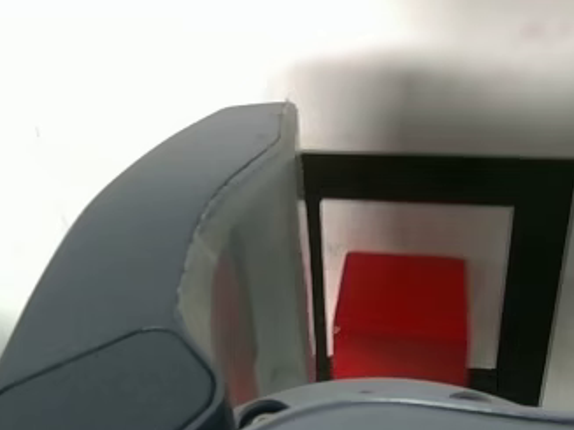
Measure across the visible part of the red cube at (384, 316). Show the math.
Physical size ~ 4.0 cm
Edges: (334, 314), (469, 320)
Size in pixels = sqrt((469 - 334)**2 + (320 - 314)**2) = 135 px
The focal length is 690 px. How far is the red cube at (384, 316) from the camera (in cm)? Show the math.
Distance from the camera = focal length * physical size / size in pixels = 690 * 4.0 / 135 = 20.4 cm
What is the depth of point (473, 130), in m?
0.206
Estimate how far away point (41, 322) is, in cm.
7.8
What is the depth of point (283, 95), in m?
0.211
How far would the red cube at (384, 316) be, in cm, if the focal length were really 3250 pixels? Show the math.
Distance from the camera = focal length * physical size / size in pixels = 3250 * 4.0 / 135 = 96.3 cm
